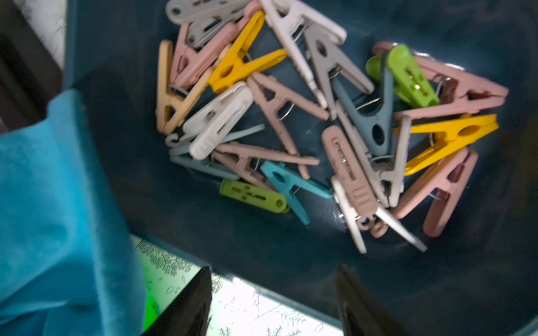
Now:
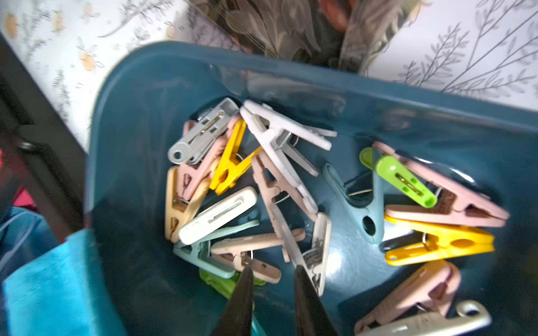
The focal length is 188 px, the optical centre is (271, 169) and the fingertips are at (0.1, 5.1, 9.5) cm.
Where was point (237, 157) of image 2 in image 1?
[245, 57]
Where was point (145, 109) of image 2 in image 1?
out of view
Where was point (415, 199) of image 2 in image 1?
[420, 101]
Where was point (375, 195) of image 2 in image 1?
[385, 98]
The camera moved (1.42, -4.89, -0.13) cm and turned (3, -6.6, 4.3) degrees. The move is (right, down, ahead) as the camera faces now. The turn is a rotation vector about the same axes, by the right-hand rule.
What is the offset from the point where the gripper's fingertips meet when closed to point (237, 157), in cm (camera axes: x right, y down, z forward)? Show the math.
In image 1: (245, 57)
Lens distortion: small, but non-square pixels can throw off triangulation
Depth ~ 13.9 cm
Right of the camera = (x - centre x) * depth / focal length = (237 - 271) * 13.9 / 188 = -2.5 cm
Down from the camera = (y - centre y) * depth / focal length = (157 - 169) * 13.9 / 188 = -0.9 cm
Offset = (right, down, depth) - fingertips = (-2.5, -0.9, 13.9) - (0.1, 5.1, 9.5) = (-2.6, -6.0, 4.4) cm
Between the fingers? no
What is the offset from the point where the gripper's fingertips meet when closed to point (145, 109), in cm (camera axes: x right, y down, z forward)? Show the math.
In image 1: out of view, so can't triangulate
Depth ~ 11.7 cm
Right of the camera ~ -7.9 cm
Down from the camera ~ -3.5 cm
Offset = (right, down, depth) - fingertips = (-7.9, -3.5, 11.7) - (0.1, 5.1, 9.5) = (-8.0, -8.6, 2.2) cm
Between the fingers? no
